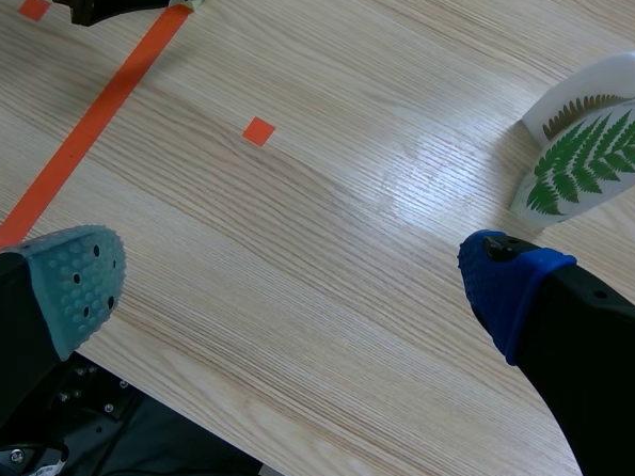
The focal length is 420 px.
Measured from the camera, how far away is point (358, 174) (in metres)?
0.33

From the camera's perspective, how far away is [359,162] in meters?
0.33

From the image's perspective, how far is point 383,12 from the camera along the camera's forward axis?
0.36 metres

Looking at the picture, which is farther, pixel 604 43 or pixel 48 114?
pixel 604 43

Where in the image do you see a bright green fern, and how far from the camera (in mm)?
(597, 156), 244 mm

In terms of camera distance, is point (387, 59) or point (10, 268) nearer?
point (10, 268)

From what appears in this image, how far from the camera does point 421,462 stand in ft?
0.96

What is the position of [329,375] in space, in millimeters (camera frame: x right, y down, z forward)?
(9, 99, 303)

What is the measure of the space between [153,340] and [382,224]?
0.19 meters

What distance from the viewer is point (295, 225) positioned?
0.32m

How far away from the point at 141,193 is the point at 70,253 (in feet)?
0.82

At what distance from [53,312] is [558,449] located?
33.9cm

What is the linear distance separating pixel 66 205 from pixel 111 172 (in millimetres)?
41

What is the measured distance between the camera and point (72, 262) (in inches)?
3.66

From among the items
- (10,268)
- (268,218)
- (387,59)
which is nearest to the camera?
(10,268)

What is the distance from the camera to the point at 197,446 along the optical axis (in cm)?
49.3

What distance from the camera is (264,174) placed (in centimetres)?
33.1

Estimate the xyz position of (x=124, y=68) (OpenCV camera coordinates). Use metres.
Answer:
(-0.160, -0.140, 0.346)
